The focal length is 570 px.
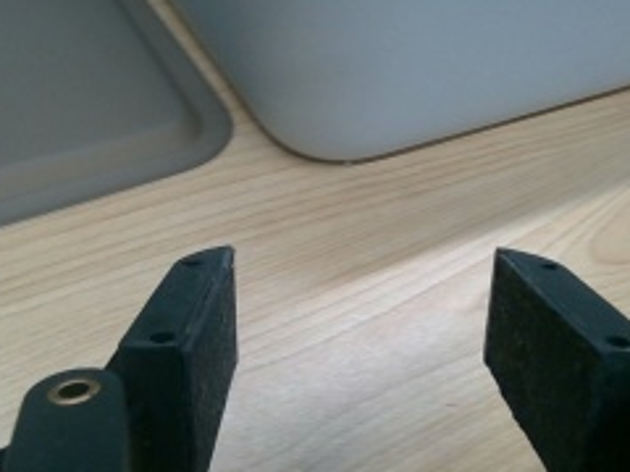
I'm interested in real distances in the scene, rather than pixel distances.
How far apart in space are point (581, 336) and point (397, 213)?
0.113 m

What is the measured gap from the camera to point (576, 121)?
22.9cm

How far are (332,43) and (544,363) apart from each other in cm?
11.1

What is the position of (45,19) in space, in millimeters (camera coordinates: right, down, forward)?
(-111, -89, 237)

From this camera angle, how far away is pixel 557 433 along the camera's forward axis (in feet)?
0.253

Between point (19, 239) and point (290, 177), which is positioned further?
point (290, 177)

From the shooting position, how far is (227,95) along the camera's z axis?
0.218 meters

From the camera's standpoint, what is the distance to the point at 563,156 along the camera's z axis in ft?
0.699

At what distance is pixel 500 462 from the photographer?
13.0 centimetres

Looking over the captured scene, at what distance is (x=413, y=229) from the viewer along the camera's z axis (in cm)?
17.9

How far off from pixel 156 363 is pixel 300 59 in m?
0.120

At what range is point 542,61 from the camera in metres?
0.202

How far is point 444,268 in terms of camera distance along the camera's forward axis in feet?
0.554

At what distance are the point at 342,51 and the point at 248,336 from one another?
8.4 cm

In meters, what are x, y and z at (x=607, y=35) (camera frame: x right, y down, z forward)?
(0.106, -0.073, 0.210)

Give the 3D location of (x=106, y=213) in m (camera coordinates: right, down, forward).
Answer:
(-0.063, -0.007, 0.171)

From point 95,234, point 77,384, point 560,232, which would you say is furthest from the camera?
point 560,232

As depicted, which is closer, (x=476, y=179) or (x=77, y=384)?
(x=77, y=384)

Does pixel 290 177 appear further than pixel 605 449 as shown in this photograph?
Yes

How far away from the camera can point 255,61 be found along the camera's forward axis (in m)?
0.186

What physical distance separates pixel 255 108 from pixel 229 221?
0.158 feet

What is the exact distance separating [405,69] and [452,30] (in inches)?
0.69

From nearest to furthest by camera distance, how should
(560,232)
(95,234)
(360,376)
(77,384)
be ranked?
(77,384) < (360,376) < (95,234) < (560,232)
